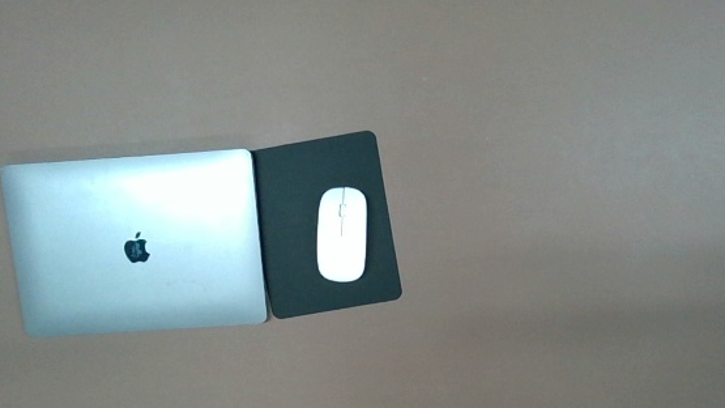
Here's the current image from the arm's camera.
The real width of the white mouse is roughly 6 cm.
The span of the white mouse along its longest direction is 11 cm.
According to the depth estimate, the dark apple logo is 61 cm from the camera.
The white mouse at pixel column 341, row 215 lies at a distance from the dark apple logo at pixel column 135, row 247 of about 25 cm.
